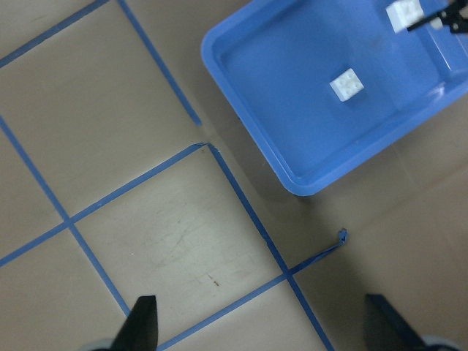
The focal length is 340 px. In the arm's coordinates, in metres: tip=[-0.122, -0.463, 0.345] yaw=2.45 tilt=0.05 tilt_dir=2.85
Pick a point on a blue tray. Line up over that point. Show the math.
Blue tray: pixel (273, 56)
Spot straight below the gripper: (234, 194)
Error right in the picture ≈ 0.060 m
Error up in the picture ≈ 0.202 m
Picture right, in the arm's axes = (cos(yaw), sin(yaw)) = (cos(2.45), sin(2.45)) = (-0.770, 0.638)
Picture up, in the arm's axes = (-sin(yaw), cos(yaw)) = (-0.638, -0.770)
Move = error right · picture right + error up · picture up = 0.060 · (-0.770, 0.638) + 0.202 · (-0.638, -0.770) = (-0.175, -0.117) m
Target = tip + move = (-0.122, -0.463) + (-0.175, -0.117) = (-0.297, -0.580) m
Length of the move = √((-0.175)² + (-0.117)²) = 0.211 m
Lined up before the move (within 0.02 m)? 0.211 ≥ 0.02, so no
